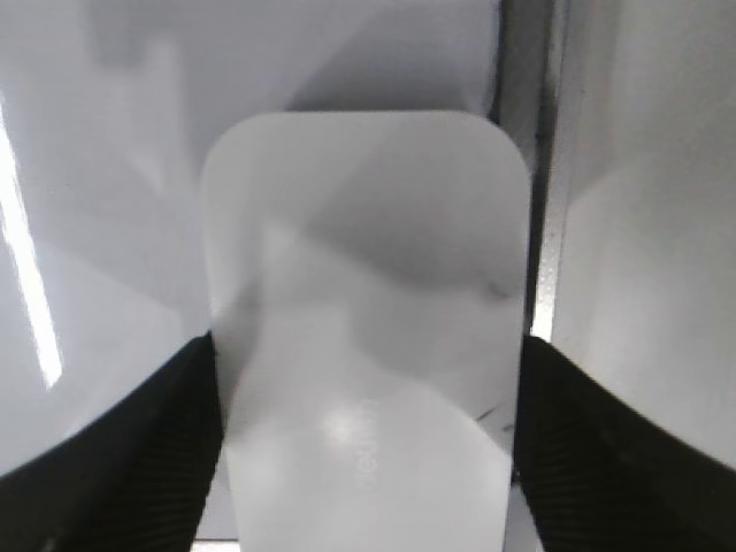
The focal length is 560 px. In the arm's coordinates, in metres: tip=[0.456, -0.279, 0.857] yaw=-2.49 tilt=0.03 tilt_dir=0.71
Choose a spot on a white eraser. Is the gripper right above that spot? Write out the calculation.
White eraser: pixel (368, 289)
Going straight down, the gripper lands at: (365, 373)
Error right in the image ≈ 0.000 m
Error up in the image ≈ 0.025 m
Image right, in the arm's axes = (cos(yaw), sin(yaw)) = (cos(-2.49), sin(-2.49)) = (-0.795, -0.606)
Image up, in the arm's axes = (-sin(yaw), cos(yaw)) = (0.606, -0.795)
Move = error right × image right + error up × image up = 0.000 × (-0.795, -0.606) + 0.025 × (0.606, -0.795) = (0.015, -0.020) m
Goal = tip + move = (0.456, -0.279) + (0.015, -0.020) = (0.471, -0.299) m
Distance to move = √(0.015² + (-0.020)²) = 0.025 m
Lined up (within 0.02 m)? 0.025 ≥ 0.02, so no
